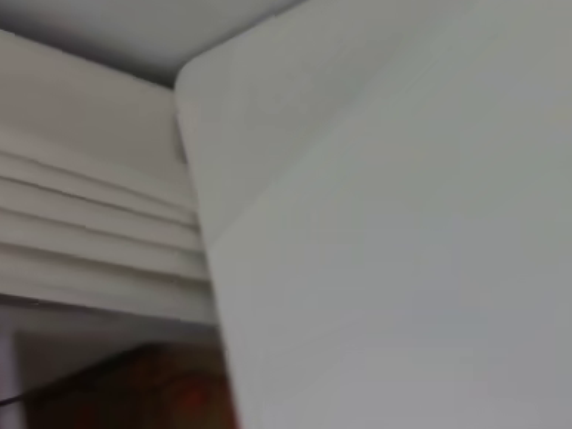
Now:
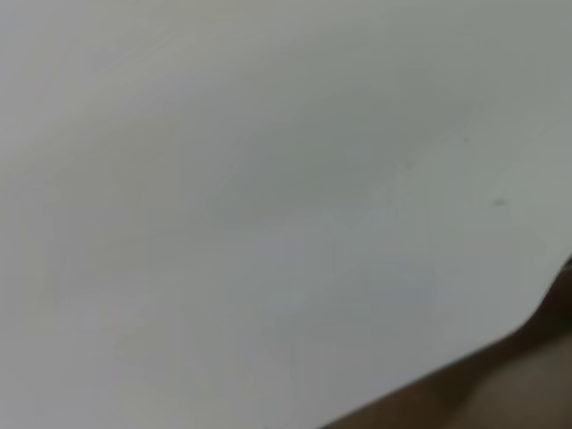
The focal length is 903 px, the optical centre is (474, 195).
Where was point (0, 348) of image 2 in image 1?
out of view
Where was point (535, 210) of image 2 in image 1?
out of view
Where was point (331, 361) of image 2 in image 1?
out of view
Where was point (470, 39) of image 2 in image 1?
out of view
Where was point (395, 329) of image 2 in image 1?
out of view
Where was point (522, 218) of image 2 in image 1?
out of view
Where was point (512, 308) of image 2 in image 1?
out of view
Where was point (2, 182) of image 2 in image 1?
out of view
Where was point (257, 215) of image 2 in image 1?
out of view
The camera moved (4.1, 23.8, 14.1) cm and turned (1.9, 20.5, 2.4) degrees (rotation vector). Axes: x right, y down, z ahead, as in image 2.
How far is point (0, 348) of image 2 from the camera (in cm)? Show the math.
Match in image 1: out of view, so can't triangulate
Depth: about 44.6 cm
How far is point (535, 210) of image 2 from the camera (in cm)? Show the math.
Match in image 1: out of view, so can't triangulate
Depth: about 45.6 cm
